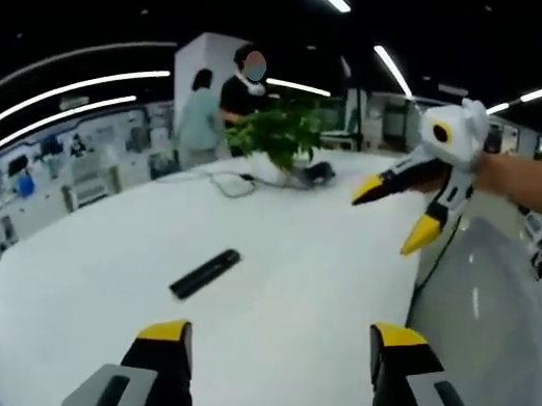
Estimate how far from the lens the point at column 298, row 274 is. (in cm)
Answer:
Measured from the camera, the point at column 298, row 274 is 37.4 cm away.
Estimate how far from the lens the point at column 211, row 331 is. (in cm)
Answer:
Measured from the camera, the point at column 211, row 331 is 26.5 cm away.
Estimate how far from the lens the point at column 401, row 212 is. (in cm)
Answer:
Measured from the camera, the point at column 401, row 212 is 57.0 cm away.
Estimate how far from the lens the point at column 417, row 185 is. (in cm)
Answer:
Measured from the camera, the point at column 417, row 185 is 23.8 cm away.
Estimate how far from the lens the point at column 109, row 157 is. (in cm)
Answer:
Measured from the camera, the point at column 109, row 157 is 191.3 cm away.
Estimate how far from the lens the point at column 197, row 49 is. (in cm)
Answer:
Measured from the camera, the point at column 197, row 49 is 223.2 cm away.
